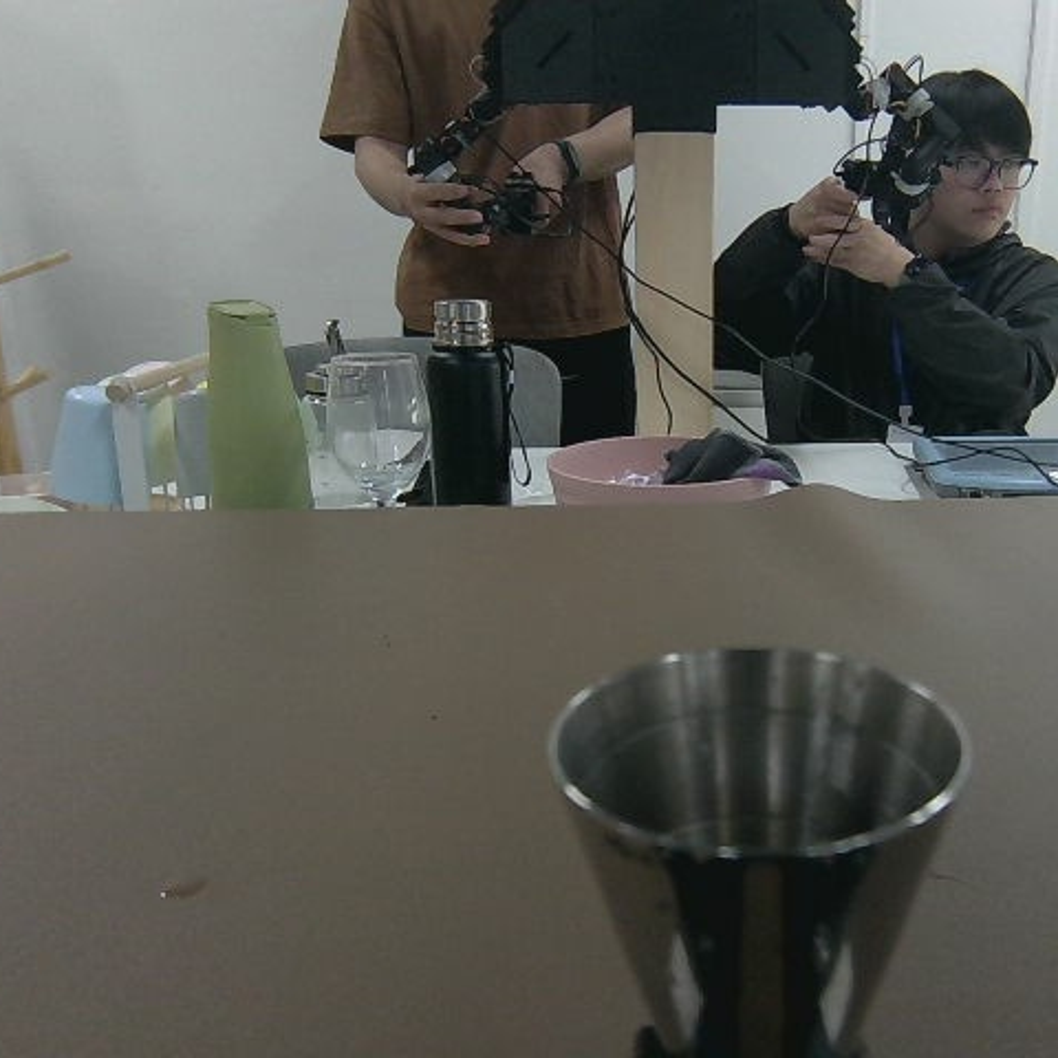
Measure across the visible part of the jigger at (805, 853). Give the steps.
True size ≈ 5.2 cm
Edges: (587, 853), (933, 853)
Size in the image = 933 − 587 = 346 px
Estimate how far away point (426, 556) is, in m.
0.596
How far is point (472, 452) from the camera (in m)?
0.902
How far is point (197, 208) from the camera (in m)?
2.381
